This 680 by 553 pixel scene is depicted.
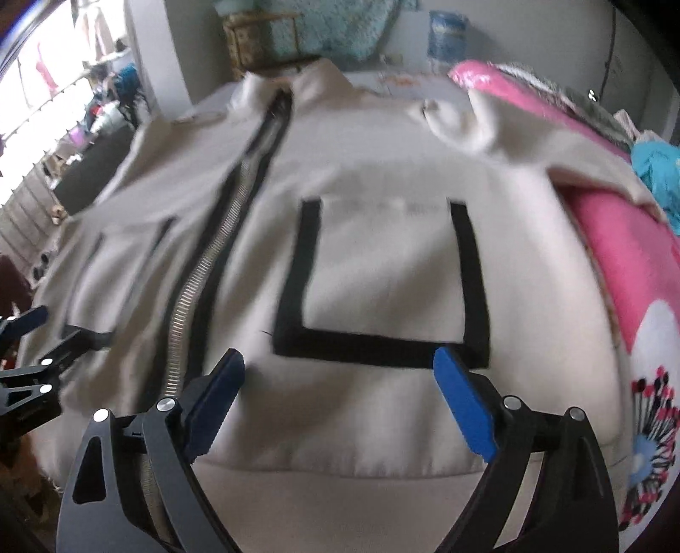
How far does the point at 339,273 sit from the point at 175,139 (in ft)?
1.17

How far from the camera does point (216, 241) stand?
0.595 ft

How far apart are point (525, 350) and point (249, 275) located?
178 mm

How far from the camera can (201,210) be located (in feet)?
0.65

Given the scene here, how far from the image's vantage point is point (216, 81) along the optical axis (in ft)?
4.13

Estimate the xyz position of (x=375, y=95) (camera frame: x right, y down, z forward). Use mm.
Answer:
(59, -284, 324)

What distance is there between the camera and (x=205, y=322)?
0.474 ft

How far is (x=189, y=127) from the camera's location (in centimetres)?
31.6

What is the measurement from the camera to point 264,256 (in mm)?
171

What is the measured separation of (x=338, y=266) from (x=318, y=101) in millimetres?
274

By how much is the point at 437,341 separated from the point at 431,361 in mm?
12

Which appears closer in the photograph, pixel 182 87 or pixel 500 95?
pixel 500 95

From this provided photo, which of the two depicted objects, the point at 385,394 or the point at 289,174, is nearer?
the point at 385,394

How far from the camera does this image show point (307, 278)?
159mm

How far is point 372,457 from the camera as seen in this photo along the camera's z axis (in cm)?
10.0

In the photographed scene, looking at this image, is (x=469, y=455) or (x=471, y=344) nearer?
(x=469, y=455)

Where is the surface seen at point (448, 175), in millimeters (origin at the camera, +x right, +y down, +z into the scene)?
(98, -93, 204)

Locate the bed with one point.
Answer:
(629, 264)
